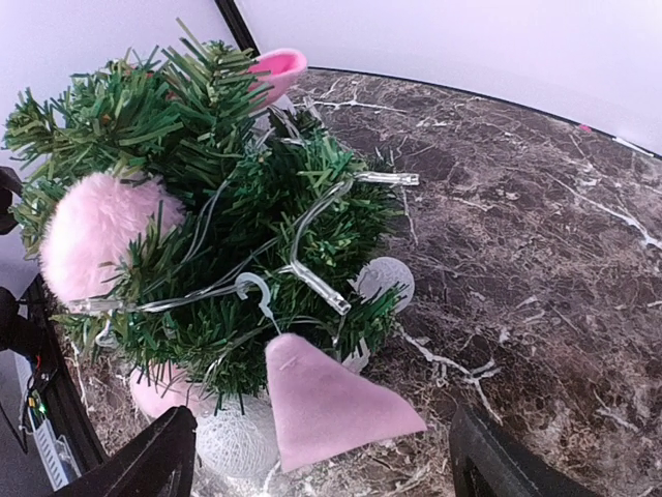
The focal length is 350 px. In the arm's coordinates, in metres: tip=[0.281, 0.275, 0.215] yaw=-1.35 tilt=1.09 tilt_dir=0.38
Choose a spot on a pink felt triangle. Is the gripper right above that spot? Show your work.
Pink felt triangle: at (329, 411)
Going straight down, the gripper lands at: (397, 452)
Gap right in the picture ≈ -0.013 m
Gap up in the picture ≈ 0.014 m
Picture right, in the arm's axes = (cos(yaw), sin(yaw)) = (cos(-1.35), sin(-1.35)) = (0.219, -0.976)
Picture up, in the arm's axes = (-sin(yaw), cos(yaw)) = (0.976, 0.219)
Move = gap right * picture right + gap up * picture up = -0.013 * (0.219, -0.976) + 0.014 * (0.976, 0.219) = (0.011, 0.016) m
Target = tip + move = (0.281, 0.275) + (0.011, 0.016) = (0.292, 0.291) m
Distance to move = sqrt(0.011^2 + 0.016^2) = 0.019 m
Lined up (within 0.02 m)? 0.019 < 0.02, so yes
